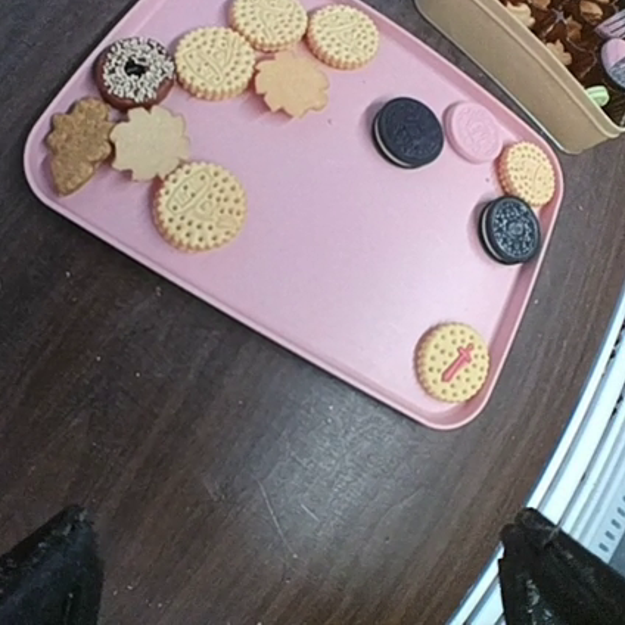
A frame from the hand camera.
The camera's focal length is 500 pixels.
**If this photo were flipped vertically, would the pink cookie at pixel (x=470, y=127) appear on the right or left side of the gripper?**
right

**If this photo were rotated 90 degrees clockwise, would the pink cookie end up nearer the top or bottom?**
bottom

